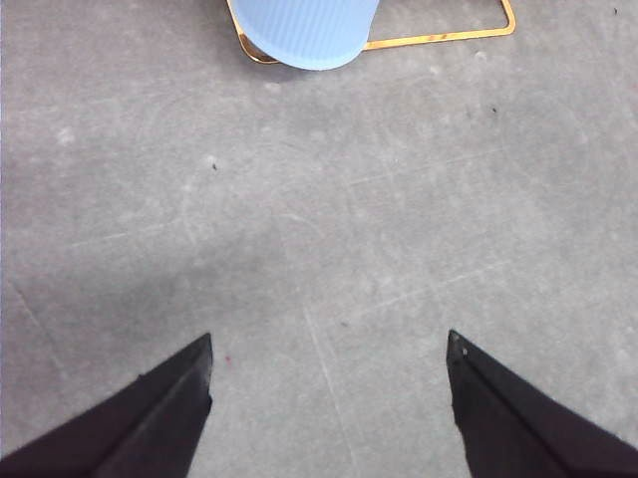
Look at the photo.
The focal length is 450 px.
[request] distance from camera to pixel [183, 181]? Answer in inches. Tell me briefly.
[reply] Relative to the camera, pixel [183, 181] sits at a depth of 10.6 in.
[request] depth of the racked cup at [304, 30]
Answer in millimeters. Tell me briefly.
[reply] From where the picture was taken, the racked cup at [304, 30] is about 245 mm away.
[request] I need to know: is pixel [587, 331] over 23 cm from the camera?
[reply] yes
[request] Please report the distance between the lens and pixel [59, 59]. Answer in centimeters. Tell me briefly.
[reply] The estimated depth of pixel [59, 59] from the camera is 26.7 cm.
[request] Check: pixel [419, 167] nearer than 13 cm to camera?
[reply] no
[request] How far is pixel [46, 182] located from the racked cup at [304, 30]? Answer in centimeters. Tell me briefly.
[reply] The straight-line distance between pixel [46, 182] and the racked cup at [304, 30] is 16.2 cm.
